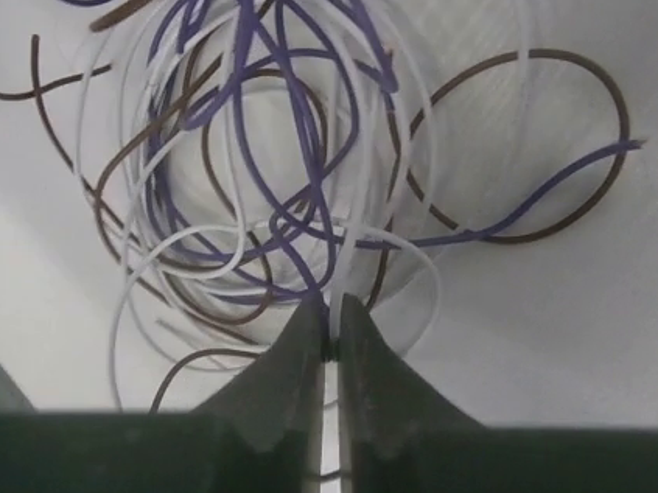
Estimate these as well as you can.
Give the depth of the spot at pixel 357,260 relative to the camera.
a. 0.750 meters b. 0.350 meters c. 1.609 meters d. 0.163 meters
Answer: d
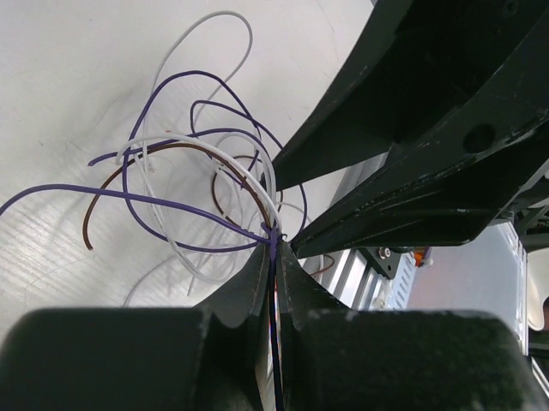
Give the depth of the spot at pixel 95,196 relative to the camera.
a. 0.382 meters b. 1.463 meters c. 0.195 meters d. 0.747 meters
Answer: c
